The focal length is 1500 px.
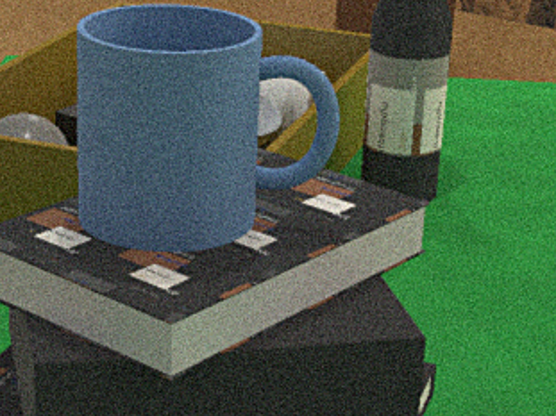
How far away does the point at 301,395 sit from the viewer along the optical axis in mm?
653

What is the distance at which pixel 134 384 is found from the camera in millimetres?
632

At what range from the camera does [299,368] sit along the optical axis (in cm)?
64.8

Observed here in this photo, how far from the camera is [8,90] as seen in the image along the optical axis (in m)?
1.183

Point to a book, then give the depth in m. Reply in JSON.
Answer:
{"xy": [197, 288], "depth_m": 0.629}

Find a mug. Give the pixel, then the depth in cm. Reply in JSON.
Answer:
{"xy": [181, 125], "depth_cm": 64.2}

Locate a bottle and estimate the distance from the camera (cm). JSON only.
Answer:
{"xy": [410, 59], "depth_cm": 110.3}

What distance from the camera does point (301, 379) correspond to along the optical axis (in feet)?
2.132

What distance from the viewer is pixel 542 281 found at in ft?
3.370

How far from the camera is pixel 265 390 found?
64.8 centimetres
